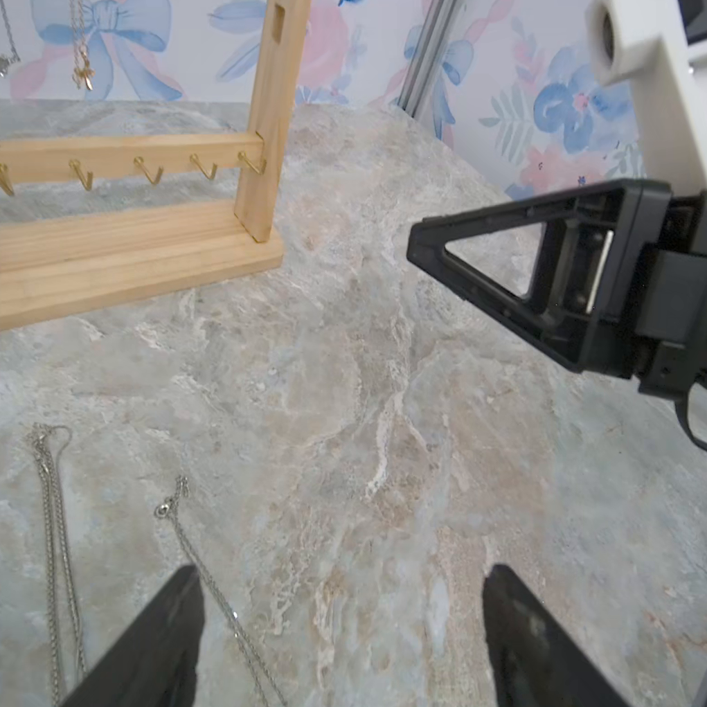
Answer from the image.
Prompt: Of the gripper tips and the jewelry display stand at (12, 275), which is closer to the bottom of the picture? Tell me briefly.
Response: The gripper tips are closer to the bottom edge than the jewelry display stand at (12, 275).

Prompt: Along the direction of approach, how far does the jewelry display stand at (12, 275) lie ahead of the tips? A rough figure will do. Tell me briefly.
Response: 23 cm more.

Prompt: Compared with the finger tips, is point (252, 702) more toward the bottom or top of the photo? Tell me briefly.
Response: Point (252, 702) is closer to the bottom edge than the finger tips.

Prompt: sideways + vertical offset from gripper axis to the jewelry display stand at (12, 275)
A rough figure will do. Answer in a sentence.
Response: Move the gripper 23 cm to the left and 3 cm down.

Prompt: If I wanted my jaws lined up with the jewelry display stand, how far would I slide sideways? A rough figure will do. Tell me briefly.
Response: Just about 23 cm to the left.

